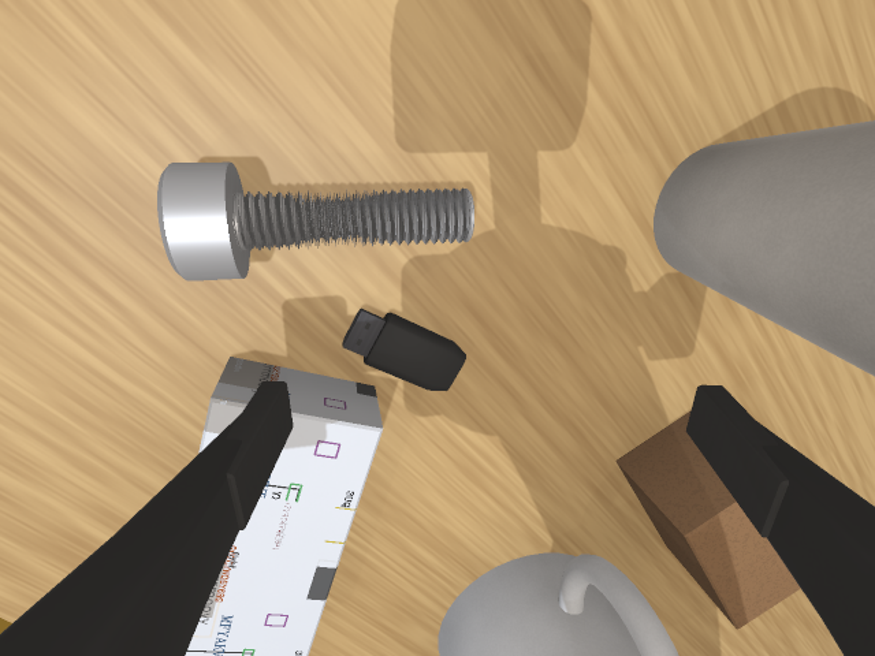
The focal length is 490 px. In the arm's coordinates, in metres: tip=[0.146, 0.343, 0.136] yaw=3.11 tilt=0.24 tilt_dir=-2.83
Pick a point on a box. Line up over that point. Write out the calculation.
Box: pixel (290, 513)
Where the gripper would land: (442, 331)
Error right in the image ≈ -0.055 m
Error up in the image ≈ -0.044 m
Image right, in the arm's axes = (cos(yaw), sin(yaw)) = (cos(3.11), sin(3.11)) = (-1.000, 0.032)
Image up, in the arm's axes = (-sin(yaw), cos(yaw)) = (-0.032, -1.000)
Move = error right × image right + error up × image up = -0.055 × (-1.000, 0.032) + (-0.044) × (-0.032, -1.000) = (0.056, 0.042) m
Goal = tip + move = (0.146, 0.343) + (0.056, 0.042) = (0.202, 0.385) m
Length of the move = √(0.056² + 0.042²) = 0.070 m
Lined up before the move (within 0.02 m)? 0.070 ≥ 0.02, so no
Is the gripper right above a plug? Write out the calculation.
Plug: pixel (405, 350)
Where the gripper would land: (442, 331)
Error right in the image ≈ -0.015 m
Error up in the image ≈ -0.003 m
Image right, in the arm's axes = (cos(yaw), sin(yaw)) = (cos(3.11), sin(3.11)) = (-1.000, 0.032)
Image up, in the arm's axes = (-sin(yaw), cos(yaw)) = (-0.032, -1.000)
Move = error right × image right + error up × image up = -0.015 × (-1.000, 0.032) + (-0.003) × (-0.032, -1.000) = (0.015, 0.003) m
Goal = tip + move = (0.146, 0.343) + (0.015, 0.003) = (0.161, 0.346) m
Length of the move = √(0.015² + 0.003²) = 0.015 m
Lined up (within 0.02 m)? 0.015 < 0.02, so yes
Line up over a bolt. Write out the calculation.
Bolt: pixel (237, 223)
Where the gripper would land: (442, 331)
Error right in the image ≈ -0.059 m
Error up in the image ≈ 0.042 m
Image right, in the arm's axes = (cos(yaw), sin(yaw)) = (cos(3.11), sin(3.11)) = (-1.000, 0.032)
Image up, in the arm's axes = (-sin(yaw), cos(yaw)) = (-0.032, -1.000)
Move = error right × image right + error up × image up = -0.059 × (-1.000, 0.032) + 0.042 × (-0.032, -1.000) = (0.058, -0.044) m
Goal = tip + move = (0.146, 0.343) + (0.058, -0.044) = (0.204, 0.299) m
Length of the move = √(0.058² + (-0.044)²) = 0.073 m
Lined up before the move (within 0.02 m)? 0.073 ≥ 0.02, so no
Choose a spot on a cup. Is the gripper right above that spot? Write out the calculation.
Cup: pixel (782, 231)
Where the gripper would land: (442, 331)
Error right in the image ≈ 0.071 m
Error up in the image ≈ 0.041 m
Image right, in the arm's axes = (cos(yaw), sin(yaw)) = (cos(3.11), sin(3.11)) = (-1.000, 0.032)
Image up, in the arm's axes = (-sin(yaw), cos(yaw)) = (-0.032, -1.000)
Move = error right × image right + error up × image up = 0.071 × (-1.000, 0.032) + 0.041 × (-0.032, -1.000) = (-0.072, -0.039) m
Goal = tip + move = (0.146, 0.343) + (-0.072, -0.039) = (0.074, 0.304) m
Length of the move = √((-0.072)² + (-0.039)²) = 0.082 m
Lined up (within 0.02 m)? 0.082 ≥ 0.02, so no
